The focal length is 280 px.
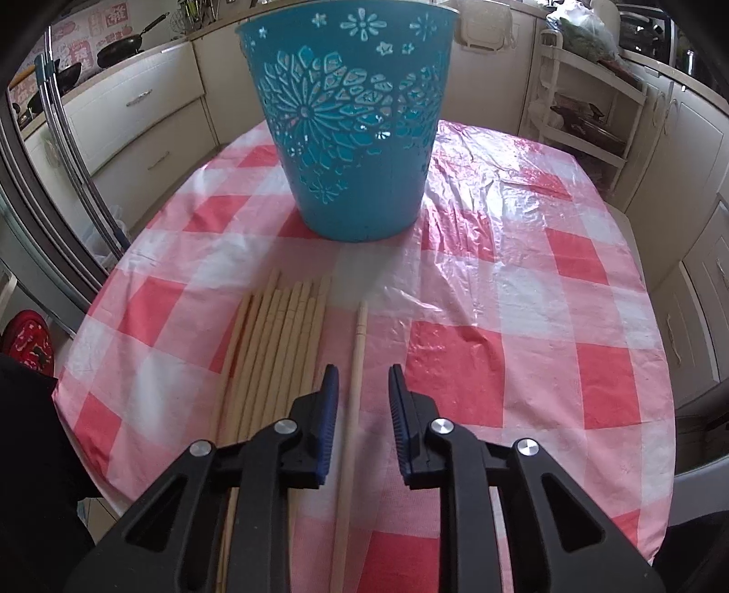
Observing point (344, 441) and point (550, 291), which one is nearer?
point (344, 441)

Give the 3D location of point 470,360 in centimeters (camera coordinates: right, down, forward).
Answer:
(5.7, 3.0, 14.1)

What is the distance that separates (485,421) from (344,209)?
147 millimetres

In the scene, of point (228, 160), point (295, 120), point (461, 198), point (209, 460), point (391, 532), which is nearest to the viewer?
point (209, 460)

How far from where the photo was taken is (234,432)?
0.121m

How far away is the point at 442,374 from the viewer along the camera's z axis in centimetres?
13.8

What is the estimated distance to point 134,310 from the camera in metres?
0.169

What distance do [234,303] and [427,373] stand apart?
5.02 inches

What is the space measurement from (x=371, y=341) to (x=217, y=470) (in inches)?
4.11

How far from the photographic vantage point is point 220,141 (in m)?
1.200

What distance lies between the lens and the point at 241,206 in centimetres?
23.3

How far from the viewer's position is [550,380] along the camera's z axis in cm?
12.9

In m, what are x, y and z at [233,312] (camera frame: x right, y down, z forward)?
(-0.084, 0.004, 0.167)

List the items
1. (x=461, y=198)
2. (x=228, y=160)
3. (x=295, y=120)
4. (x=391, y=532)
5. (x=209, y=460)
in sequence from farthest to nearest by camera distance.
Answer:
(x=228, y=160) → (x=461, y=198) → (x=295, y=120) → (x=391, y=532) → (x=209, y=460)

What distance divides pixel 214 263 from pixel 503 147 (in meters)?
0.354

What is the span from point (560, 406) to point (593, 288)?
0.347ft

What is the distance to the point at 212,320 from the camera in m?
0.164

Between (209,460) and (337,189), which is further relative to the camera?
(337,189)

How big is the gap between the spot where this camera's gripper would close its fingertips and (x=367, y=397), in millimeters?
10

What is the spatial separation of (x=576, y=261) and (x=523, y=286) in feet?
0.232

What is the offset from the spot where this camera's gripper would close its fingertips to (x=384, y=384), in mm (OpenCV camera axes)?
(9, 3, 8)

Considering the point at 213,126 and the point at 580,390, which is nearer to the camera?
the point at 580,390

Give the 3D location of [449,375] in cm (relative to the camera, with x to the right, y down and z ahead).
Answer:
(4.4, 3.6, 13.8)

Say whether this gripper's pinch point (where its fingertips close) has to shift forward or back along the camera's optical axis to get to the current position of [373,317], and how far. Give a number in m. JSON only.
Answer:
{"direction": "forward", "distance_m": 0.032}

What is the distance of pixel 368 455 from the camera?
0.385 feet

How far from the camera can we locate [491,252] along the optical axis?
18.6 centimetres

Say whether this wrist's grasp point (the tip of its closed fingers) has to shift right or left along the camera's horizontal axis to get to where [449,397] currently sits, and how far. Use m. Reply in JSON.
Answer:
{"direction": "right", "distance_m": 0.041}
